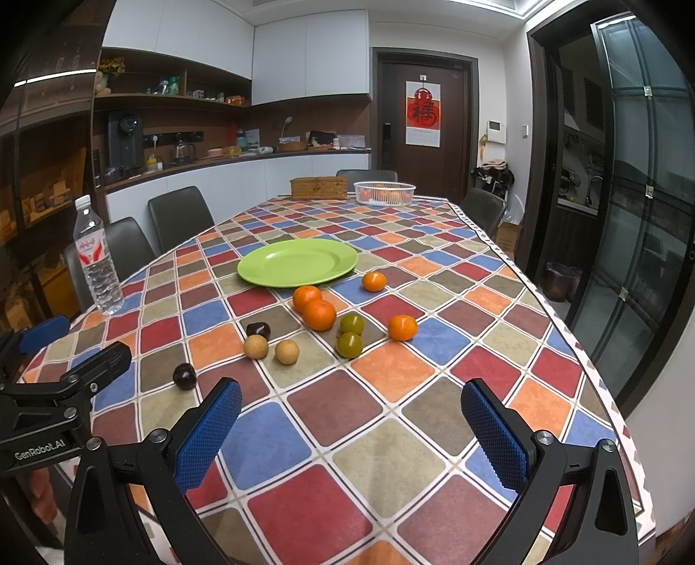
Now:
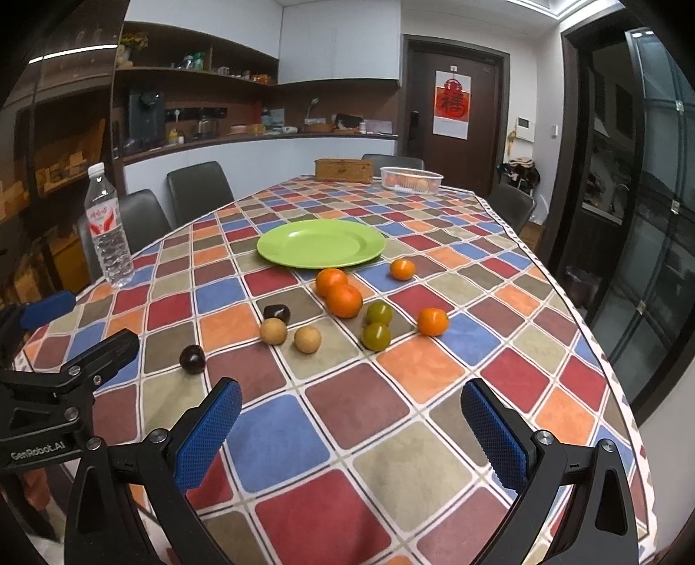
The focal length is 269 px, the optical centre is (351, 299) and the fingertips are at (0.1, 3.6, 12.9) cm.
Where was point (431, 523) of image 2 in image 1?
[409, 510]
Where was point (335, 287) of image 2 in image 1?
[309, 303]
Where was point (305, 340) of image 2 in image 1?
[285, 353]
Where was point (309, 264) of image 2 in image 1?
[287, 283]
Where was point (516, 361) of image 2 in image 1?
[487, 357]
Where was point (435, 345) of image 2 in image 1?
[406, 349]
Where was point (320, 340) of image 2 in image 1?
[298, 352]
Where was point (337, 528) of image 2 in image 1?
[321, 518]
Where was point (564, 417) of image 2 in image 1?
[538, 405]
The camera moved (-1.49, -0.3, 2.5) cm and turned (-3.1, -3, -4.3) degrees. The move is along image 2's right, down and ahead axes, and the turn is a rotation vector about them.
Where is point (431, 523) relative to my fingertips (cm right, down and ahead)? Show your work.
Same point in image 1: (409, 510)
Lens distortion: too large to triangulate
Depth by eye ≈ 12.3 cm
Right of the camera ≈ 5.2 cm
Down from the camera ≈ 14.6 cm
From the fingertips = (right, down, depth) − fingertips = (5.2, 14.6, 12.3) − (0.1, 3.6, 12.9) = (5.1, 11.0, -0.6) cm
Between the fingers? no
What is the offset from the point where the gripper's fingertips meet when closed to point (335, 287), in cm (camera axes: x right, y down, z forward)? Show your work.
Same point in image 1: (309, 303)
Lens distortion: small
Corrected for the turn = (309, 303) rotated by (3.1, 3, 4.3) degrees = (324, 286)
Disparity in x = 324 − 335 = -11 px
Pixels from centre = 324 − 351 = -27 px
Depth = (focal length × move right − pixels from centre × move ahead) ÷ disparity = (269 × (-1.49) − (-27) × 2.5) ÷ (-11) = (-400.81 − (-67.5)) ÷ (-11) = -333.31 ÷ (-11) = 30.3 cm
Right of the camera = (x − centre x) × depth ÷ focal length = (335 − 351) × 30.3 ÷ 269 = -1.8 cm
Down from the camera = (y − centre y) × depth ÷ focal length = (287 − 299) × 30.3 ÷ 269 = -1.4 cm
From the fingertips = (right, down, depth) − fingertips = (-1.8, -1.4, 30.3) − (0.1, 3.6, 12.9) = (-1.9, -5.0, 17.4) cm
Between the fingers? no
